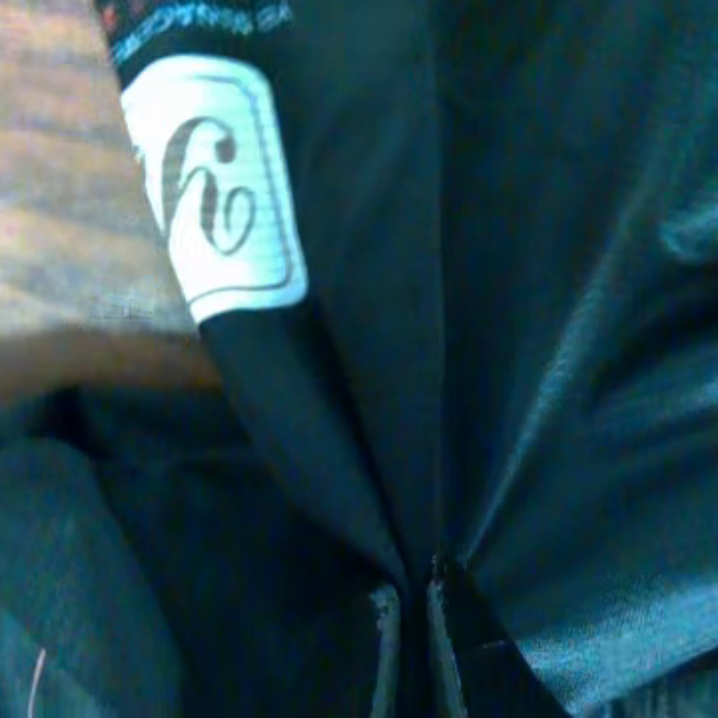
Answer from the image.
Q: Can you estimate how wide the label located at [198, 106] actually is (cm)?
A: about 2.3 centimetres
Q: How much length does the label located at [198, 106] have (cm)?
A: about 4.2 centimetres
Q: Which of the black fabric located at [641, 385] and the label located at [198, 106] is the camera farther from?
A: the black fabric
